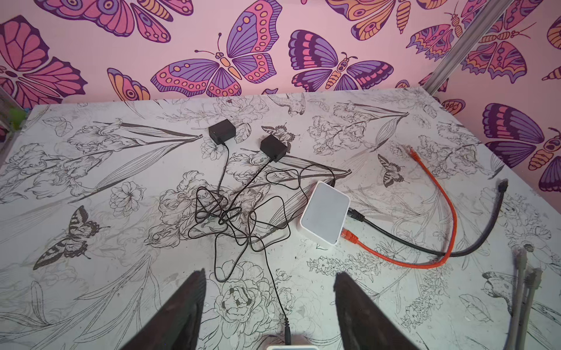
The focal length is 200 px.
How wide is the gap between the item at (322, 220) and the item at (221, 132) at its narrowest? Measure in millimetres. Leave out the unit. 202
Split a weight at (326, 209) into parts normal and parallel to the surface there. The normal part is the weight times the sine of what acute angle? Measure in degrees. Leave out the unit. 89
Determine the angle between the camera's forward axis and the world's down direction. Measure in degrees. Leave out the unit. 36
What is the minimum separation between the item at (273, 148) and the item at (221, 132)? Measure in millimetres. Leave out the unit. 62
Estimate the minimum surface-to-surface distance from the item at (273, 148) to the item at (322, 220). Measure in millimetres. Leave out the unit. 90
